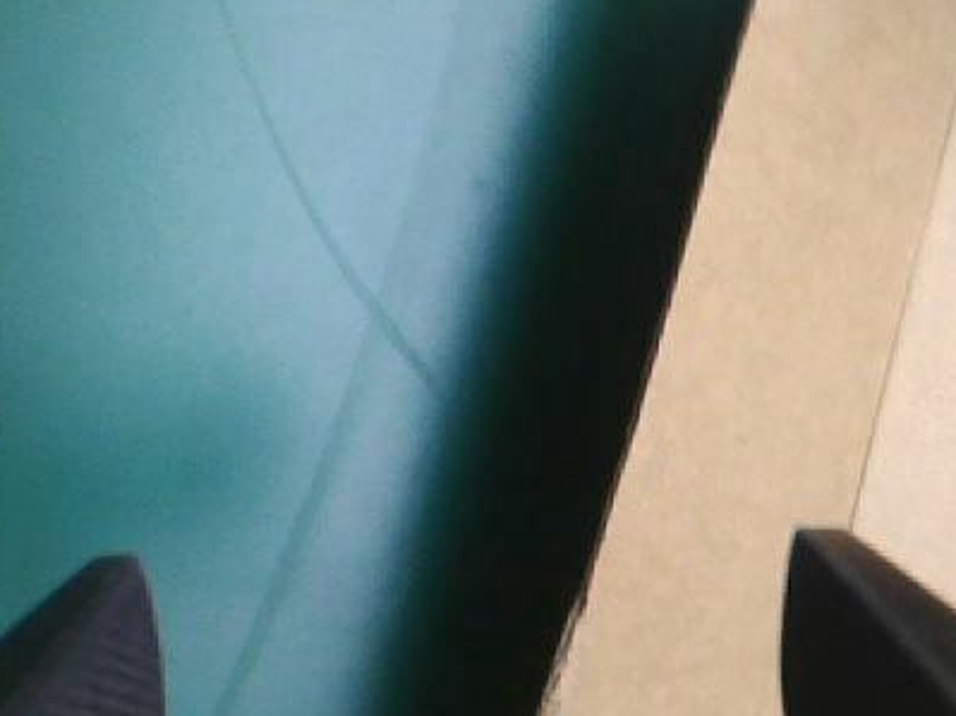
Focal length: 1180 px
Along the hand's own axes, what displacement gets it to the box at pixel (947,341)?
12.8 cm to the right, 4.3 cm down and 18.6 cm forward
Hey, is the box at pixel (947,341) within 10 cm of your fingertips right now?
no
